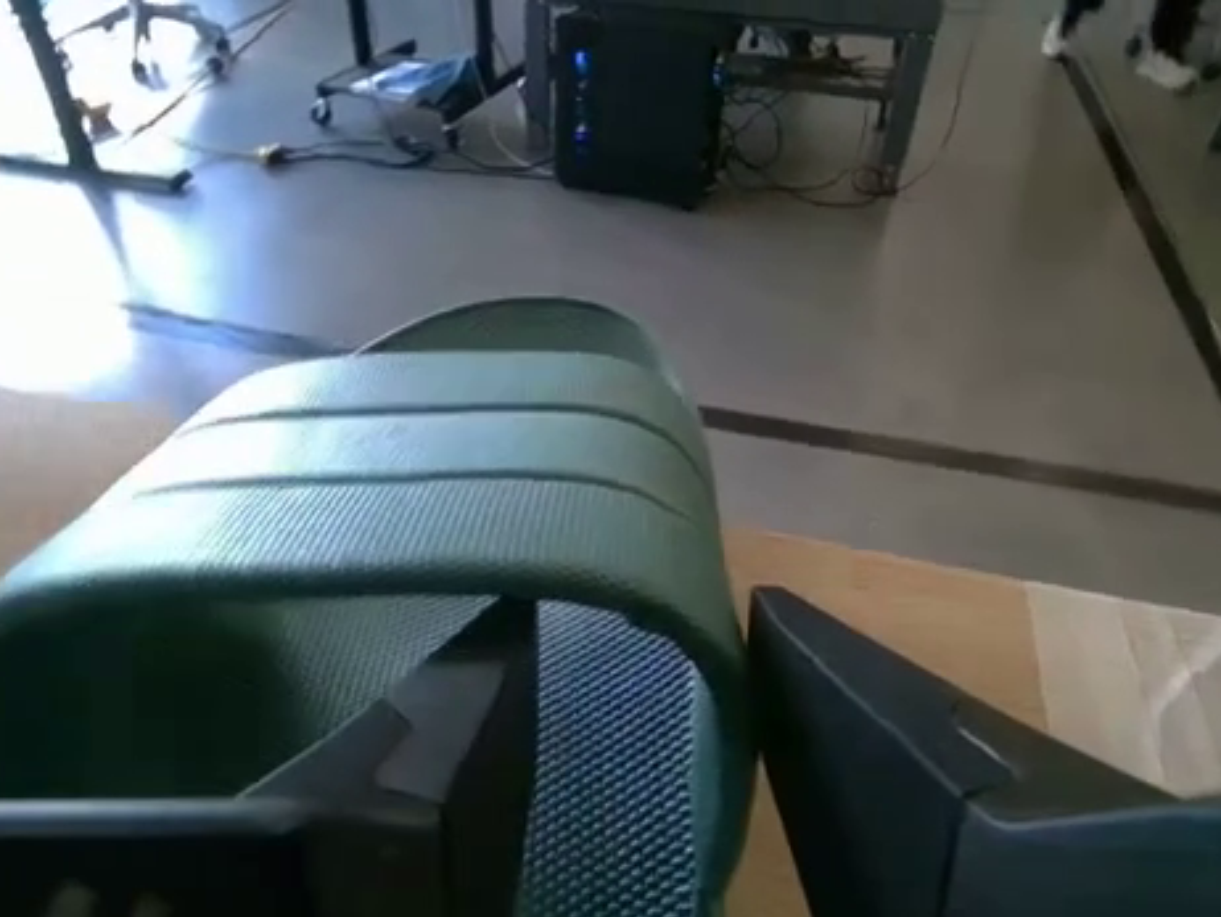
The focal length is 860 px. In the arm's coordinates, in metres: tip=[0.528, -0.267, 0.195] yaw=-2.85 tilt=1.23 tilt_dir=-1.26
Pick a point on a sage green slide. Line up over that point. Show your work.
Sage green slide: at (445, 471)
Going straight down, the gripper lands at: (655, 622)
Gap right in the image ≈ -0.025 m
Gap up in the image ≈ 0.004 m
Image right, in the arm's axes = (cos(yaw), sin(yaw)) = (cos(-2.85), sin(-2.85)) = (-0.958, -0.287)
Image up, in the arm's axes = (-sin(yaw), cos(yaw)) = (0.287, -0.958)
Move = gap right * image right + gap up * image up = -0.025 * (-0.958, -0.287) + 0.004 * (0.287, -0.958) = (0.025, 0.003) m
Goal = tip + move = (0.528, -0.267) + (0.025, 0.003) = (0.553, -0.264) m
Distance to move = sqrt(0.025^2 + 0.003^2) = 0.025 m
Lined up to begin with (within 0.02 m)? 0.025 >= 0.02, so no
